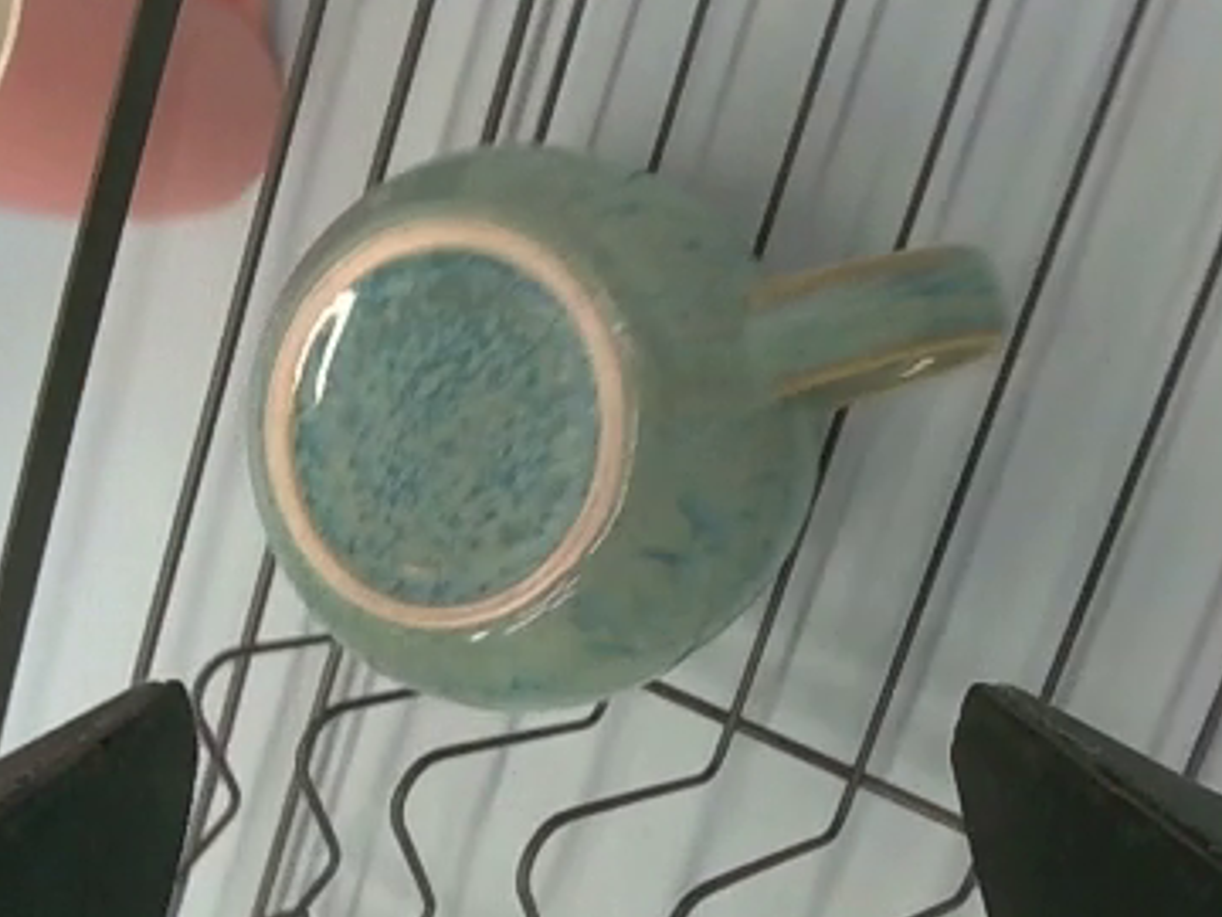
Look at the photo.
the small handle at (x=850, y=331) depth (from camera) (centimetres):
22
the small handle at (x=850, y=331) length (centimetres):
5
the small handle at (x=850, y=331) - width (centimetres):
2
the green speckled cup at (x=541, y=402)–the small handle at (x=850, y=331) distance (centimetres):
5
